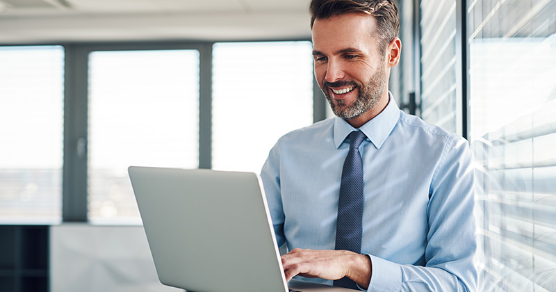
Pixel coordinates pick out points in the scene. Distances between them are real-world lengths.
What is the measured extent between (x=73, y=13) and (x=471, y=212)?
3148 millimetres

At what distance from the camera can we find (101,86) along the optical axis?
3586 millimetres

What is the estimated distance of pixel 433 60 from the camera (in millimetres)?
1577

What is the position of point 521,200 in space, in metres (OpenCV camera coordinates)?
(0.42, 0.09, 0.76)

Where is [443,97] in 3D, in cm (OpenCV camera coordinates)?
(53, -16, 142)

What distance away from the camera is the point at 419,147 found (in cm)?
96

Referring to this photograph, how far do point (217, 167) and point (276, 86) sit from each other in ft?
2.59

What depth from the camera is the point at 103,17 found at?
10.5ft

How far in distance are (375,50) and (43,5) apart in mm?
2837

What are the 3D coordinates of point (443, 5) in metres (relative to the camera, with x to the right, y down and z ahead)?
(0.52, -0.44, 1.38)

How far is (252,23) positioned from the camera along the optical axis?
3.14 m

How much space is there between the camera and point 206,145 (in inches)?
137

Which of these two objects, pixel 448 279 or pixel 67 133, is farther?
pixel 67 133

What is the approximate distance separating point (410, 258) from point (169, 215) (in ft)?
1.66

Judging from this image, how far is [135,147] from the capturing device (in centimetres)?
355

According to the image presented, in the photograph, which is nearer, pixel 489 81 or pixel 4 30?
pixel 489 81

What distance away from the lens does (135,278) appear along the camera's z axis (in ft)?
10.8

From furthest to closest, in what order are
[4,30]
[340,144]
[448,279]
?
[4,30]
[340,144]
[448,279]

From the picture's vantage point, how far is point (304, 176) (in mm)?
1046

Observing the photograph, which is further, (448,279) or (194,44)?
(194,44)

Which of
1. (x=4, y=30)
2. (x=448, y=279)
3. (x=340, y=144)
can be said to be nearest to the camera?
(x=448, y=279)

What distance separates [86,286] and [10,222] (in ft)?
2.69

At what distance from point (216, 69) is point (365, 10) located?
2646mm
